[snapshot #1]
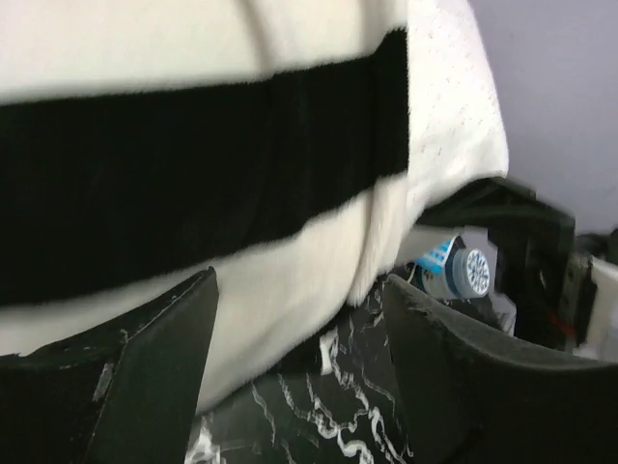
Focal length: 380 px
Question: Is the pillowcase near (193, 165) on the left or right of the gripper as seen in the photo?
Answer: left

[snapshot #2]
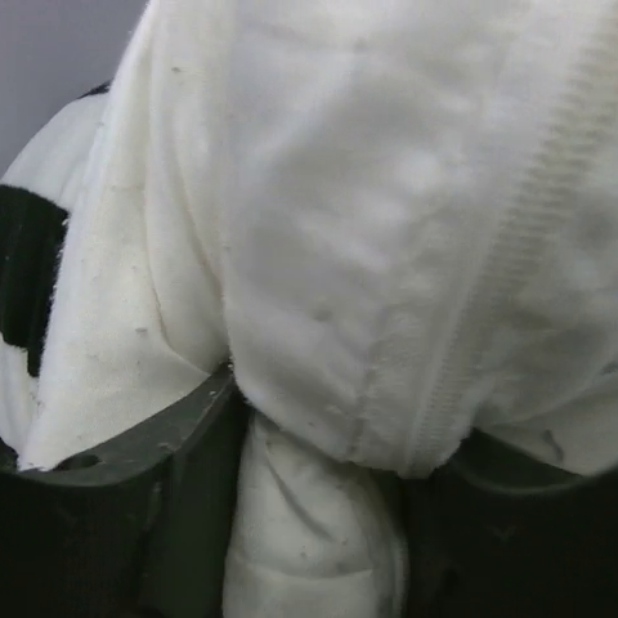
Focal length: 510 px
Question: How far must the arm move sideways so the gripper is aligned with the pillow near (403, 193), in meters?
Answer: 0.014 meters right

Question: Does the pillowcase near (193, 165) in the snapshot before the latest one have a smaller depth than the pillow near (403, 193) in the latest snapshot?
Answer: no

